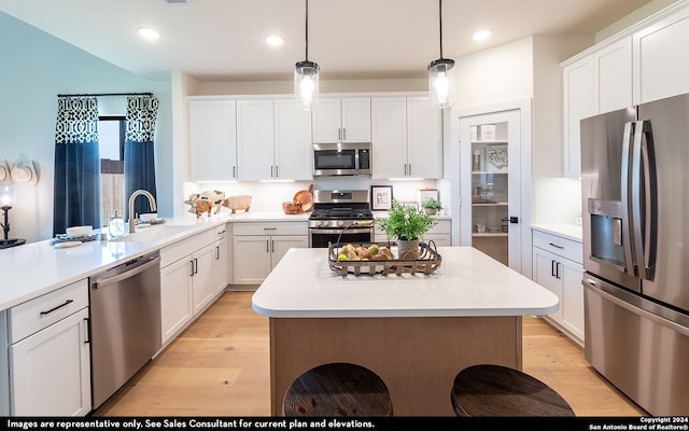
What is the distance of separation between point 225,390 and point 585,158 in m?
2.81

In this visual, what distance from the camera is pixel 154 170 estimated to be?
441cm

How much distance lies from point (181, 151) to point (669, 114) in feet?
14.2

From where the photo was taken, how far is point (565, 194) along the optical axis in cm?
329

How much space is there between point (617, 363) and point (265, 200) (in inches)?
153

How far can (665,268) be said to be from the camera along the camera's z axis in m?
1.74

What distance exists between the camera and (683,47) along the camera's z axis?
1942 millimetres

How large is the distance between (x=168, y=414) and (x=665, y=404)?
8.71ft

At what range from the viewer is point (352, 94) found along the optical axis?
4160mm

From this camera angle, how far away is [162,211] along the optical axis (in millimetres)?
4594

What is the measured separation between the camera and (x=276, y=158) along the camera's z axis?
4.25 metres

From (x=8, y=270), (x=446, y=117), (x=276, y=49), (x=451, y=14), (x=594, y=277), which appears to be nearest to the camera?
(x=8, y=270)

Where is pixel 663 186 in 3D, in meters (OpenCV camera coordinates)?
(1.62, -0.14, 1.72)

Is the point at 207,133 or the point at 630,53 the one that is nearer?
the point at 630,53

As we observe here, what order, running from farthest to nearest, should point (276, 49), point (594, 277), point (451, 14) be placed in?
point (276, 49) > point (451, 14) > point (594, 277)

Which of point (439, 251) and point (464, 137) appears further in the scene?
point (464, 137)

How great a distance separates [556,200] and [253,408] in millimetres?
3154

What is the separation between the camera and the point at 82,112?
445 centimetres

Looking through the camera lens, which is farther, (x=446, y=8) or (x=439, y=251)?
(x=446, y=8)

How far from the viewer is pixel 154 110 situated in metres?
4.36

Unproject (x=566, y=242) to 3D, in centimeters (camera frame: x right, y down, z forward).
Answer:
(176, 22, 270)

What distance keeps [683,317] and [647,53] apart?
164 cm

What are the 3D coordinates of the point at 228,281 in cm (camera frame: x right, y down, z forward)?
(-137, 79, 404)
